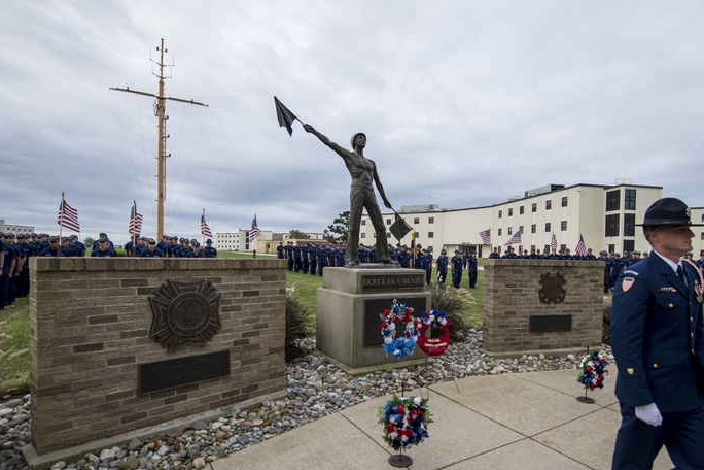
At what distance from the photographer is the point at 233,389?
465 cm

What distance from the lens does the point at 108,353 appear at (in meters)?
3.92

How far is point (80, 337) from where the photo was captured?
12.4ft

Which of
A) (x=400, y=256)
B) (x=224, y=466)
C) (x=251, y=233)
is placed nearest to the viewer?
(x=224, y=466)

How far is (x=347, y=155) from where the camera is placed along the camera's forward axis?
286 inches

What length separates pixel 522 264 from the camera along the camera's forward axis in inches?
266

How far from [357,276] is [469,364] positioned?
2.30 m

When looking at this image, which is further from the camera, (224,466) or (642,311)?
(224,466)

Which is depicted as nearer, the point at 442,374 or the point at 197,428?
the point at 197,428

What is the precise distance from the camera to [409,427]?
10.8 feet

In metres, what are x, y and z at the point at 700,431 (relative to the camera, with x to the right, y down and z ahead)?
(1.93, 1.09, 2.07)

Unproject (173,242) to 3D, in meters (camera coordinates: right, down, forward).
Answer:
(-8.65, 0.51, 21.89)

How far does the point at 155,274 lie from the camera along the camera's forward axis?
419 cm

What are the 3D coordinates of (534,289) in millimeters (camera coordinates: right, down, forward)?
(3143, 941, 6844)

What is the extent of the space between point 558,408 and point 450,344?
305 cm

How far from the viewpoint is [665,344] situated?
221 cm

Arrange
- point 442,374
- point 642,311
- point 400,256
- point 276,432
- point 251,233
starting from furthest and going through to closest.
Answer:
point 400,256 → point 251,233 → point 442,374 → point 276,432 → point 642,311

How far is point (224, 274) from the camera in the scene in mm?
4646

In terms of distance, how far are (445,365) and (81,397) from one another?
462 centimetres

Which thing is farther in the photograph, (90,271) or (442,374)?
(442,374)

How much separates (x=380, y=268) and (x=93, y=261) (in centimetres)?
383

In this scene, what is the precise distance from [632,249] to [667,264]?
139ft

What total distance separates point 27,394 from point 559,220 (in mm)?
49734
